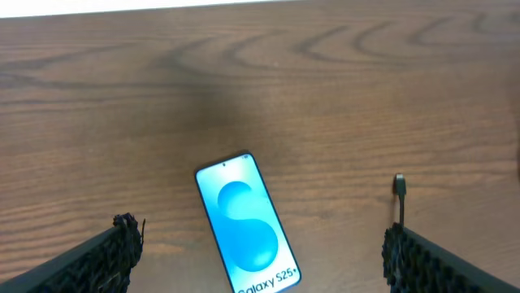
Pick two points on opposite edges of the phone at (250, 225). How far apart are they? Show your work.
Real span ~ 7.3 cm
Opposite edges: (215, 238), (277, 216)
Span in pixels = sqrt((277 - 215)**2 + (238 - 216)**2) = 66 px
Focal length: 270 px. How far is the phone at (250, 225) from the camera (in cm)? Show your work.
Distance from the camera = focal length * real span / span in pixels = 270 * 7.3 / 66 = 29.9 cm
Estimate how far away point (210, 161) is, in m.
0.328
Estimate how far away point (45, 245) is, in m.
0.278
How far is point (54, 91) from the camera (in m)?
0.337
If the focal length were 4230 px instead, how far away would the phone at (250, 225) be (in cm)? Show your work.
Distance from the camera = focal length * real span / span in pixels = 4230 * 7.3 / 66 = 467.9 cm
